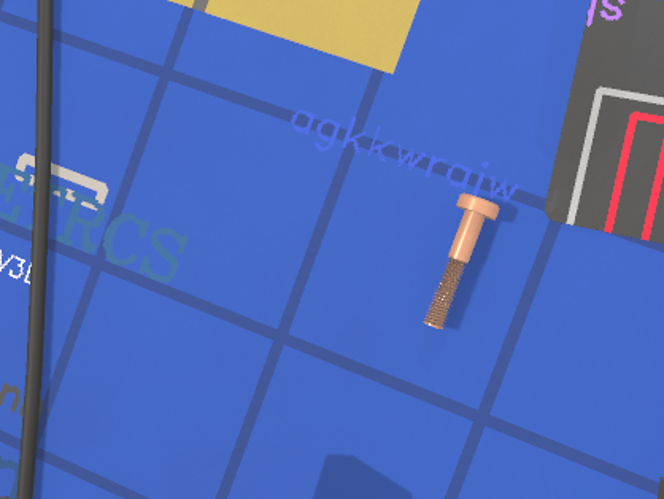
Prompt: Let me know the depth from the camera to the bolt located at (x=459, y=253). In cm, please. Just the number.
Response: 18.4

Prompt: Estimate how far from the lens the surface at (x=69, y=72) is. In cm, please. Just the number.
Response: 21.1

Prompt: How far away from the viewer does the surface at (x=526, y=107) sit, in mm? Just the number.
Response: 189

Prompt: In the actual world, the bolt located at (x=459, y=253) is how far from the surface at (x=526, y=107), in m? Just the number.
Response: 0.038

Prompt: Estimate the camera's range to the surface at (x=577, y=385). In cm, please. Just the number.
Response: 18.5

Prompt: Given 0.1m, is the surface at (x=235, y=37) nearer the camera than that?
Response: no

